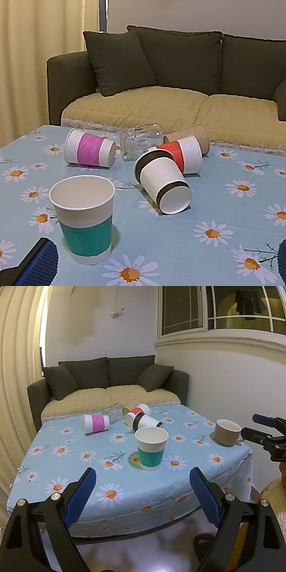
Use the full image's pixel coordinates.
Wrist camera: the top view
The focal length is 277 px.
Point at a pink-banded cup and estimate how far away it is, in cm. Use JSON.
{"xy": [90, 147], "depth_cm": 51.6}
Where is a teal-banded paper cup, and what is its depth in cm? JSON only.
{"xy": [85, 219], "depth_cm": 27.2}
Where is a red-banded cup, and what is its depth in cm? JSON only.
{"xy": [182, 152], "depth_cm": 49.6}
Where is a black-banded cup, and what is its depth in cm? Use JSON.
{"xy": [165, 184], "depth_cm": 39.7}
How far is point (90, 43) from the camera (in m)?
1.131
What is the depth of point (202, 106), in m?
1.136
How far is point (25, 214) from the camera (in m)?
0.388
